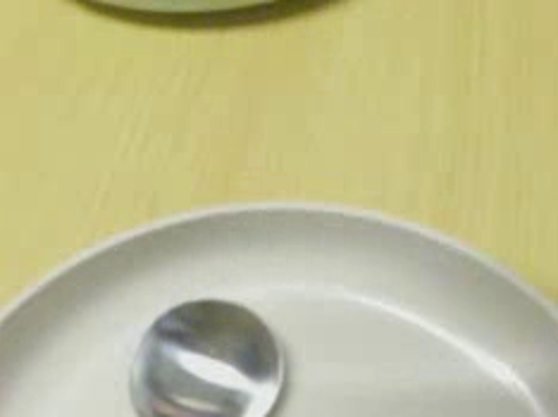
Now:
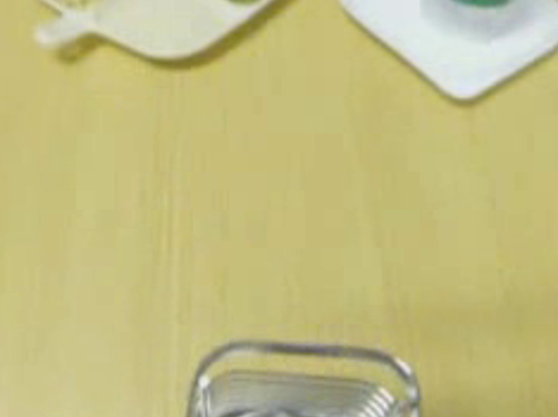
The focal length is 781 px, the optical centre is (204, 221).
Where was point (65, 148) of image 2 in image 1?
out of view
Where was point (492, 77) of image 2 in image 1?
out of view
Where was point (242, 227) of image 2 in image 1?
out of view
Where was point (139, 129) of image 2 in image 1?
out of view
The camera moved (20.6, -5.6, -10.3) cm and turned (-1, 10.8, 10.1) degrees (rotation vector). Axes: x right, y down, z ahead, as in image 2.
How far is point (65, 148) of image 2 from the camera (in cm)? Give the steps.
In image 1: out of view, so can't triangulate
Depth ≈ 43.9 cm
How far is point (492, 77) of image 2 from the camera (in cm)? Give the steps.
In image 1: out of view, so can't triangulate
Depth ≈ 44.8 cm
